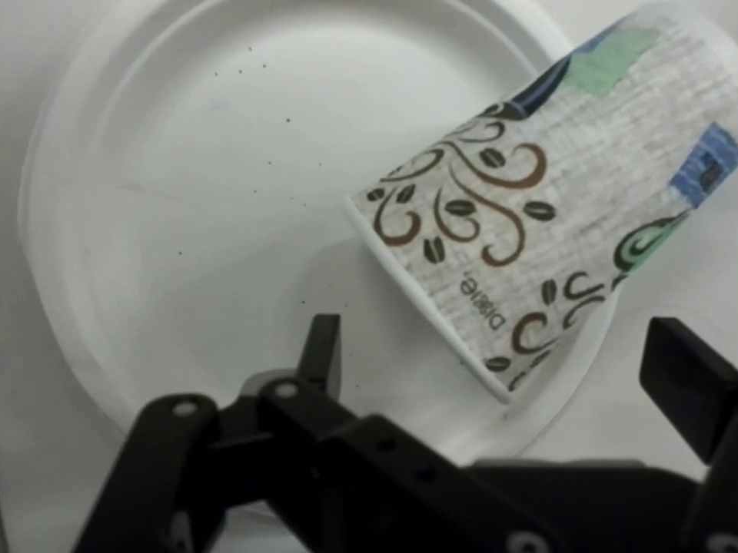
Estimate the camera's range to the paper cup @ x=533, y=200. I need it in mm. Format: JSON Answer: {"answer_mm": 152}
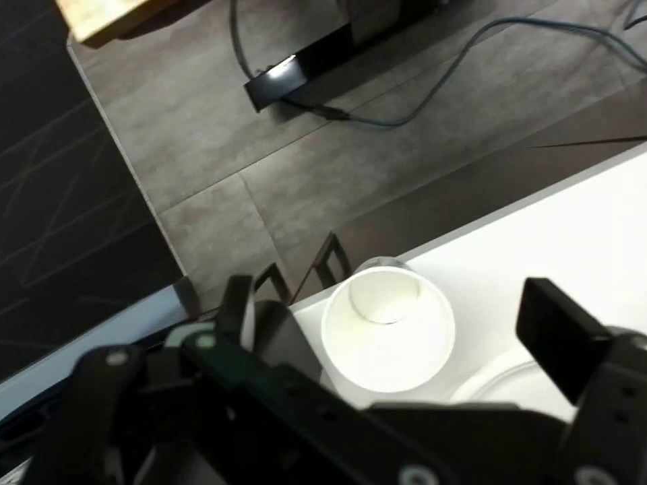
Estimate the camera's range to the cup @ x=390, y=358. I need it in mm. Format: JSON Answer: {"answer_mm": 414}
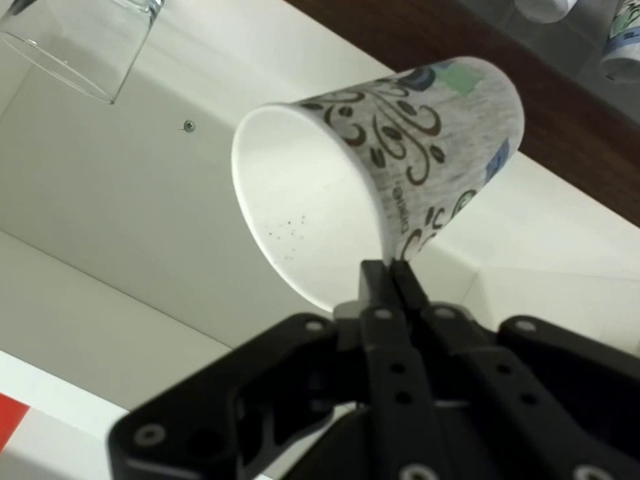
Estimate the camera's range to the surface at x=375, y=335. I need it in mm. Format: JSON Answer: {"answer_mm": 115}
